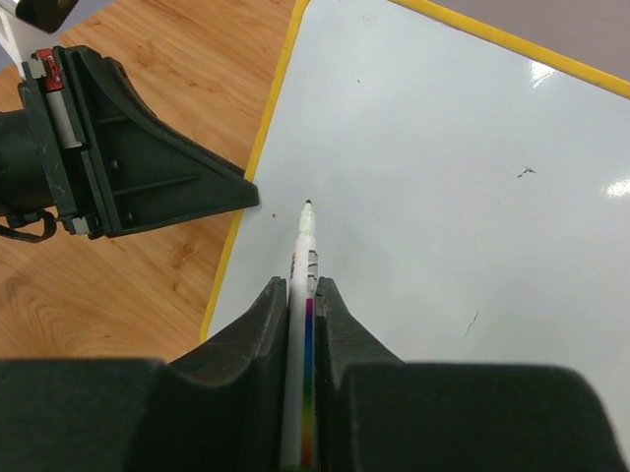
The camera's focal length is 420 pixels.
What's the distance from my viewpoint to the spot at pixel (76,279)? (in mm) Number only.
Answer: 380
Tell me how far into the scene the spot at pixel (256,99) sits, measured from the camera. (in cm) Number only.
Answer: 47.8
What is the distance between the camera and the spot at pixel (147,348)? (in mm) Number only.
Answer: 357
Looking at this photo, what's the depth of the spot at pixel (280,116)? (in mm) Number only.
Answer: 233
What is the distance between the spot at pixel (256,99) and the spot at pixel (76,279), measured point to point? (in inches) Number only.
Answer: 10.3
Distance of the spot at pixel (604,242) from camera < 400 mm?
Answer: yes
